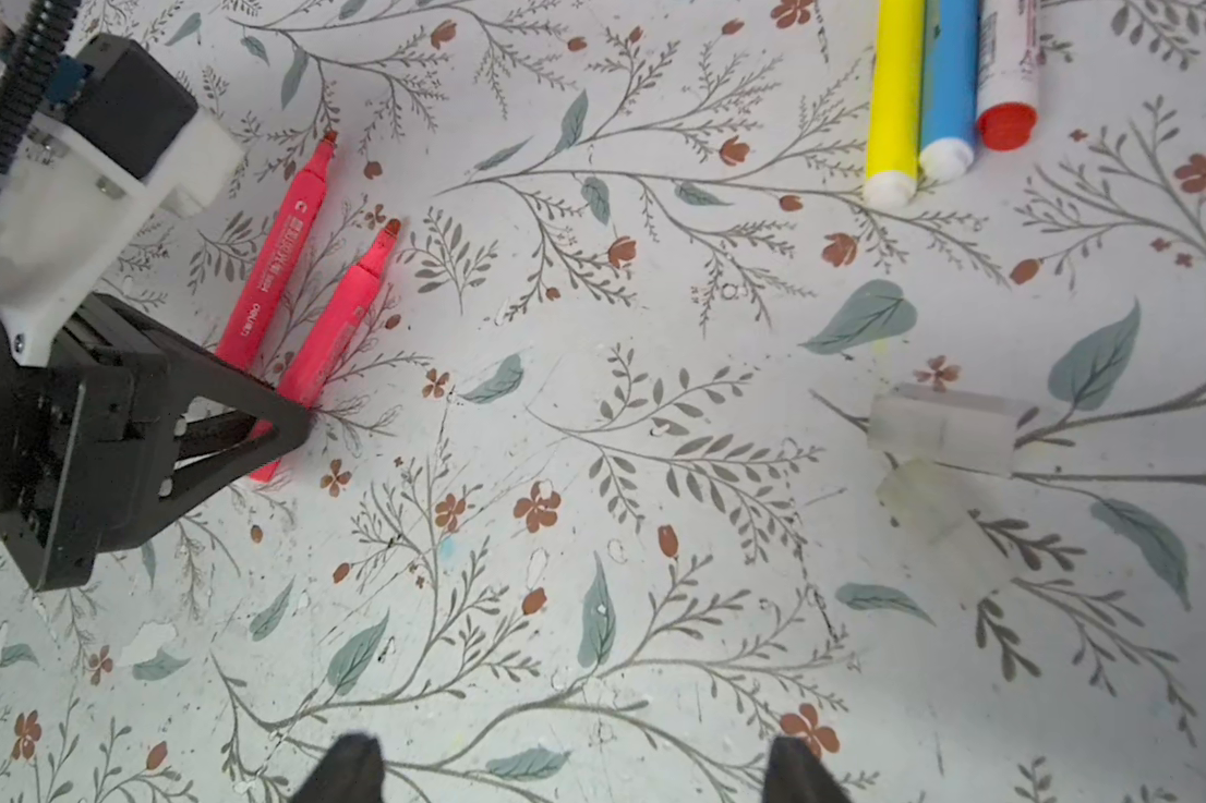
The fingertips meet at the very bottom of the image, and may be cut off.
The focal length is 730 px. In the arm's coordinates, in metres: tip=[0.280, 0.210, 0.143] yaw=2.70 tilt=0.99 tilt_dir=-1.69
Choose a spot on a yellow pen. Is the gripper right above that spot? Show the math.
Yellow pen: at (895, 53)
Going straight down, the gripper lands at: (770, 753)
Offset right in the picture ≈ 0.070 m
Offset up in the picture ≈ 0.193 m
Picture right, in the arm's axes = (cos(yaw), sin(yaw)) = (cos(2.70), sin(2.70)) = (-0.904, 0.427)
Picture up, in the arm's axes = (-sin(yaw), cos(yaw)) = (-0.427, -0.904)
Move = offset right * picture right + offset up * picture up = 0.070 * (-0.904, 0.427) + 0.193 * (-0.427, -0.904) = (-0.146, -0.145) m
Target = tip + move = (0.280, 0.210) + (-0.146, -0.145) = (0.134, 0.065) m
Length of the move = sqrt((-0.146)^2 + (-0.145)^2) = 0.206 m
Lined up (within 0.02 m)? 0.206 >= 0.02, so no
